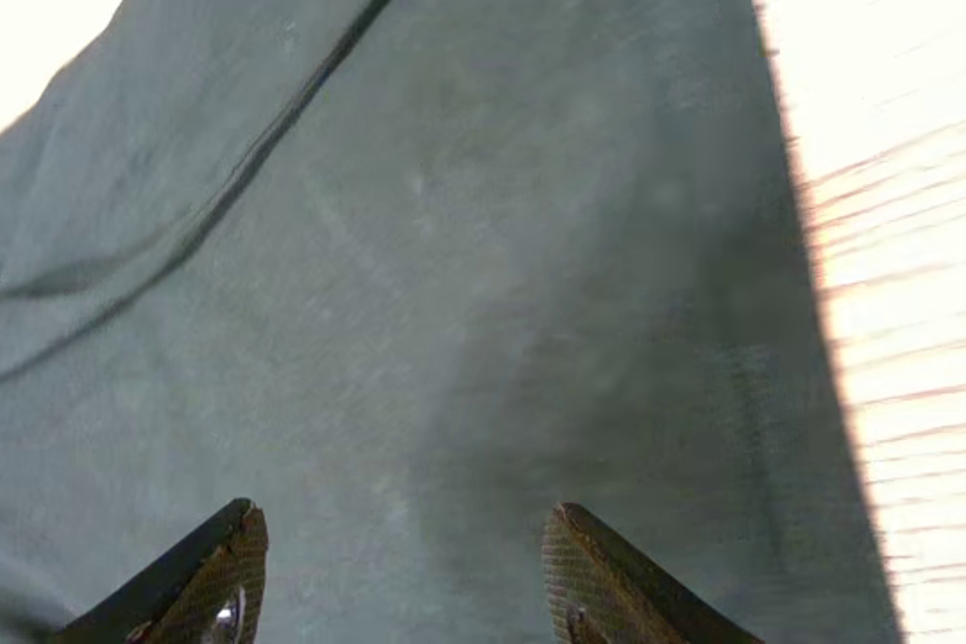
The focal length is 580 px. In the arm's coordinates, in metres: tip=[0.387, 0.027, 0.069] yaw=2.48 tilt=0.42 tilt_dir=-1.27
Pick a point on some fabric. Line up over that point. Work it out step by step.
Fabric: pixel (433, 319)
Spot straight below the gripper: (497, 391)
Error right in the image ≈ -0.020 m
Error up in the image ≈ 0.020 m
Image right, in the arm's axes = (cos(yaw), sin(yaw)) = (cos(2.48), sin(2.48)) = (-0.789, 0.614)
Image up, in the arm's axes = (-sin(yaw), cos(yaw)) = (-0.614, -0.789)
Move = error right · image right + error up · image up = -0.020 · (-0.789, 0.614) + 0.020 · (-0.614, -0.789) = (0.004, -0.028) m
Goal = tip + move = (0.387, 0.027) + (0.004, -0.028) = (0.391, -0.001) m
Length of the move = √(0.004² + (-0.028)²) = 0.028 m
Lined up before moving (within 0.02 m)? 0.028 ≥ 0.02, so no
